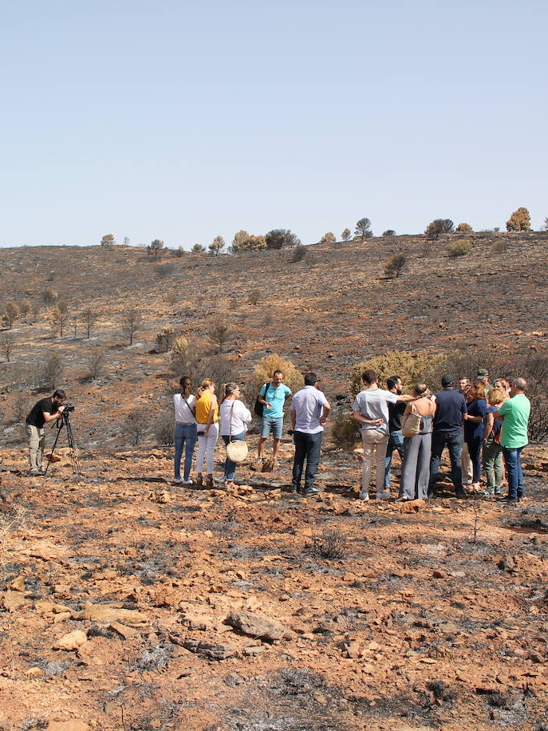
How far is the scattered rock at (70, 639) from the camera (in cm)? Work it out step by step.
Edge pixels: (53, 648), (86, 633)
Actual size ≈ 24.4 cm
Apparent size = √((86 − 53)² + (648 − 633)²) = 36 px
Focal length ≈ 700 px
Distance from the camera = focal length × actual size / apparent size = 700 × 24.4 / 36 = 474.4 cm
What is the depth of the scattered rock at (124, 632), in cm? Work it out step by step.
Edge pixels: (108, 625), (139, 636)
Actual size ≈ 23.3 cm
Apparent size = √((139 − 108)² + (636 − 625)²) = 33 px
Distance from the camera = focal length × actual size / apparent size = 700 × 23.3 / 33 = 494.2 cm
